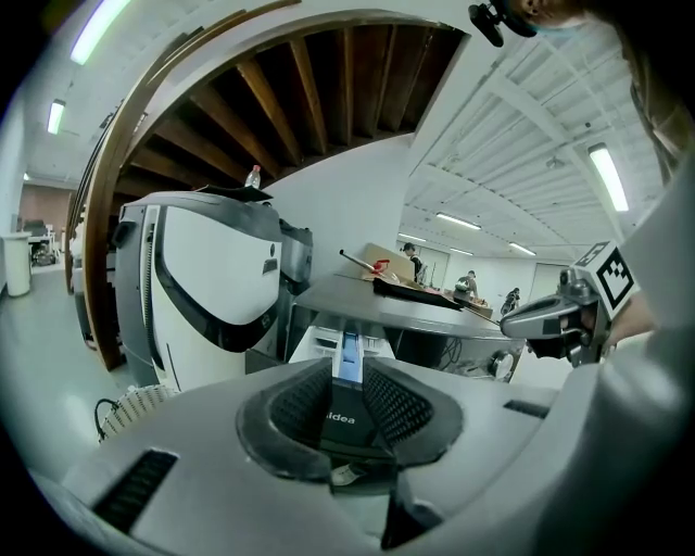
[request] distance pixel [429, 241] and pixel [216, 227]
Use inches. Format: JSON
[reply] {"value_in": 195.2}
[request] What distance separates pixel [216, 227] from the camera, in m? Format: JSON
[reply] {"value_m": 0.367}
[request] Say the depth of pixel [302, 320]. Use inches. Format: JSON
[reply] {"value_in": 11.6}
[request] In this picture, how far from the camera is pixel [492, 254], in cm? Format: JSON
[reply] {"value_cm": 410.7}
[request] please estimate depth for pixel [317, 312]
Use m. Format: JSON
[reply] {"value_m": 0.289}
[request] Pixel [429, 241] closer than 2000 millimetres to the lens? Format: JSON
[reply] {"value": false}
